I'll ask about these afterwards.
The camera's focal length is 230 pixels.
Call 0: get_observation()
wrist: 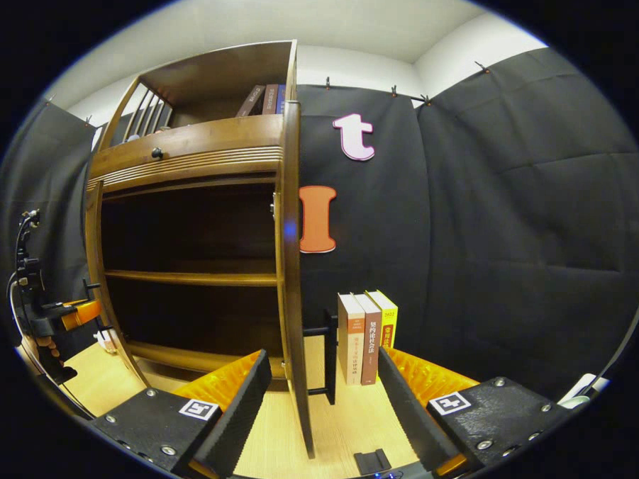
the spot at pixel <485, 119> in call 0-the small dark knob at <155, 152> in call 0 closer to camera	the small dark knob at <155, 152> in call 0
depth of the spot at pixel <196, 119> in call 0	73.9 centimeters
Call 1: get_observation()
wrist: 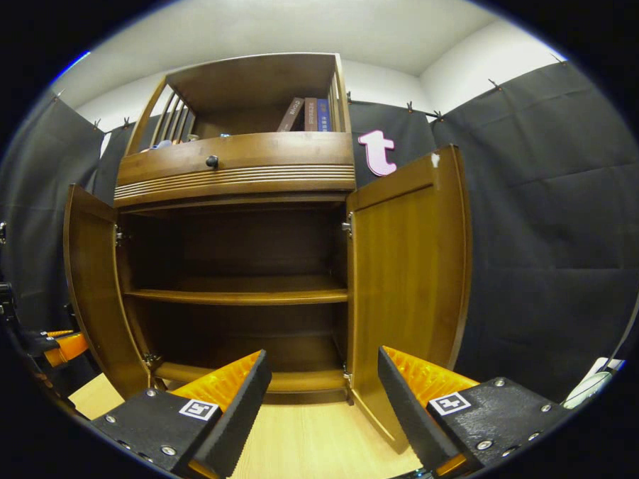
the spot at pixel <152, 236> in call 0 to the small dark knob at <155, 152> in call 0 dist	57.2 centimeters
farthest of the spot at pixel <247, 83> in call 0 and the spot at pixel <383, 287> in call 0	the spot at pixel <383, 287> in call 0
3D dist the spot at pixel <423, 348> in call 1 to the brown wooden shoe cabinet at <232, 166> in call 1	48.7 centimeters
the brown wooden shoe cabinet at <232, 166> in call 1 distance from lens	43.2 centimeters
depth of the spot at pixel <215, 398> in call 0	7.3 centimeters
